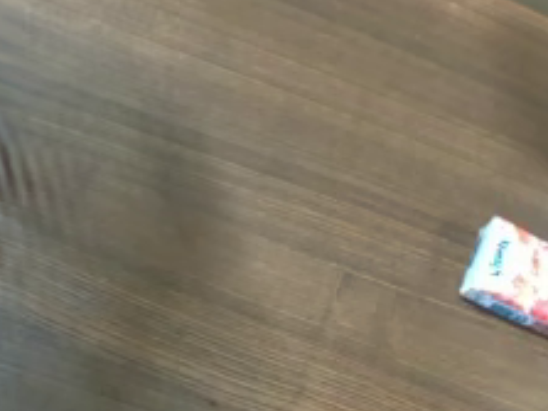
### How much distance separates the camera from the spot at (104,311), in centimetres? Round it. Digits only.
46

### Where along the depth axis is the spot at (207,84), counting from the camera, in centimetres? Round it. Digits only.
53

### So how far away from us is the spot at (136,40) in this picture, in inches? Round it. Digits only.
21

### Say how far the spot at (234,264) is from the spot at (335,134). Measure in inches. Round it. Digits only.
5

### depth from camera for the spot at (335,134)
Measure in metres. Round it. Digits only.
0.54

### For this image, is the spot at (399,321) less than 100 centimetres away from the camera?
Yes.

